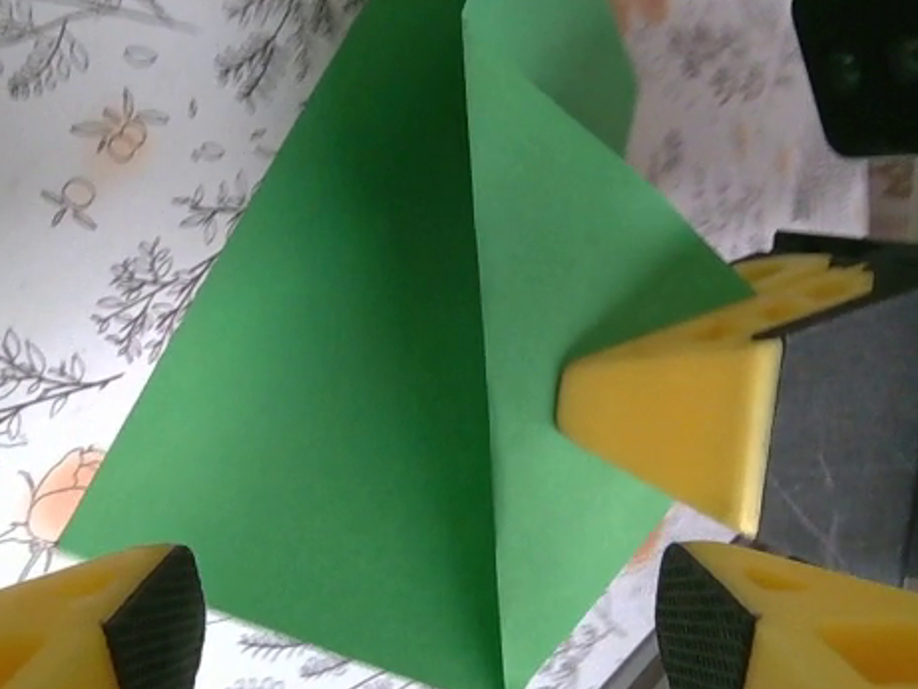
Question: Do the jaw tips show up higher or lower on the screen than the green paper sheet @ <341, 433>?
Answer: lower

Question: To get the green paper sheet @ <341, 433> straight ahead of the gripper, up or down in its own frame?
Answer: down

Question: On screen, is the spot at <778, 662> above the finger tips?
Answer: no

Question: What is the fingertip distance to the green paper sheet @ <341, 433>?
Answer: approx. 84 mm

